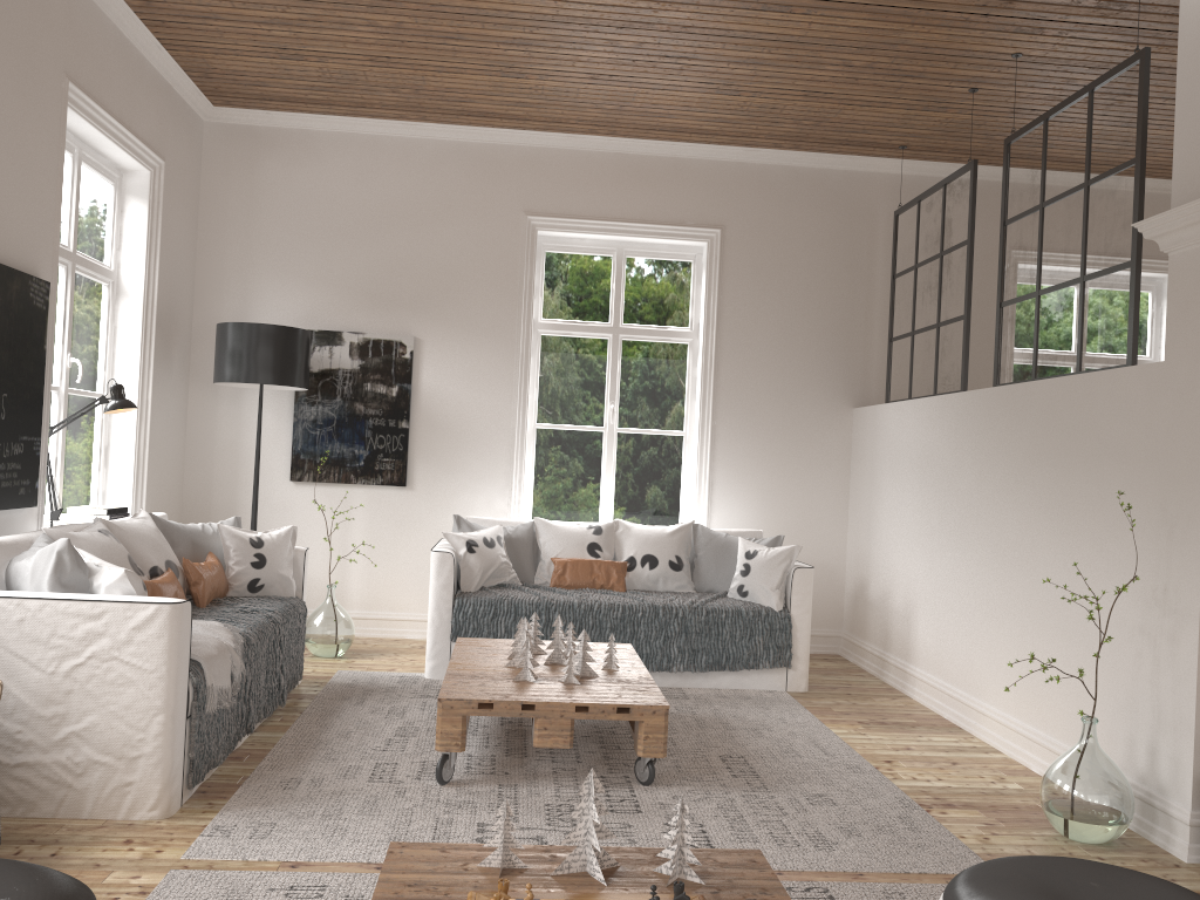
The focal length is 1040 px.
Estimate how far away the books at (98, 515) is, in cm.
500.9
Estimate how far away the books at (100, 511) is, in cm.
500.0
